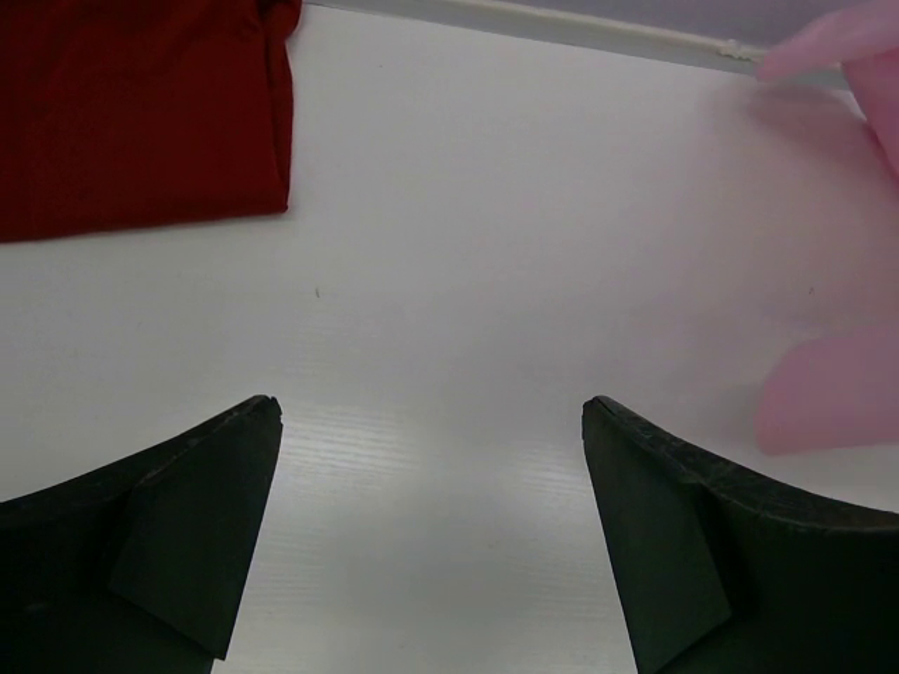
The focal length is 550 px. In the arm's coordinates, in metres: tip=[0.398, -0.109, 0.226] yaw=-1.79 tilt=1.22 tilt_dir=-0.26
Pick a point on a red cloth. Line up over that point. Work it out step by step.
Red cloth: at (148, 108)
Going straight down, the gripper lands at: (409, 475)
Offset right in the image ≈ -0.182 m
Offset up in the image ≈ 0.239 m
Image right, in the arm's axes = (cos(yaw), sin(yaw)) = (cos(-1.79), sin(-1.79)) = (-0.217, -0.976)
Image up, in the arm's axes = (-sin(yaw), cos(yaw)) = (0.976, -0.217)
Move = offset right × image right + offset up × image up = -0.182 × (-0.217, -0.976) + 0.239 × (0.976, -0.217) = (0.273, 0.126) m
Target = tip + move = (0.398, -0.109) + (0.273, 0.126) = (0.671, 0.017) m
Distance to move = √(0.273² + 0.126²) = 0.301 m
Lined up before the move (within 0.02 m)? 0.301 ≥ 0.02, so no
